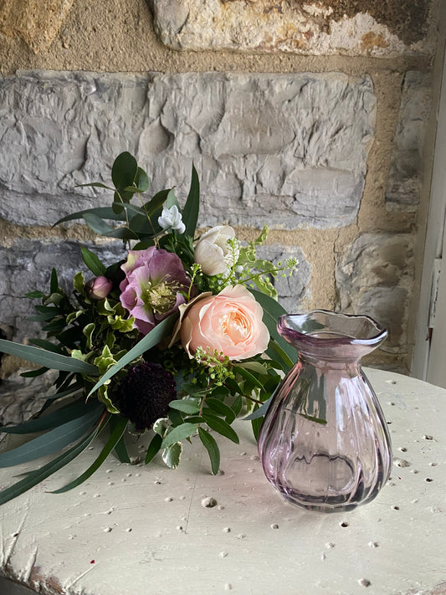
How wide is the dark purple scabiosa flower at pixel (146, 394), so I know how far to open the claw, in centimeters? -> 5.1 cm
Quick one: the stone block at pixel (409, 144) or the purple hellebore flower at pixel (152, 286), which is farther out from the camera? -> the stone block
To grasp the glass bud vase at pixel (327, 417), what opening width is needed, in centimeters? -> 8.0 cm
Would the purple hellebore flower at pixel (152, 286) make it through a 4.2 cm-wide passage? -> no
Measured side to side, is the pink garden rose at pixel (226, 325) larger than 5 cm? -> yes
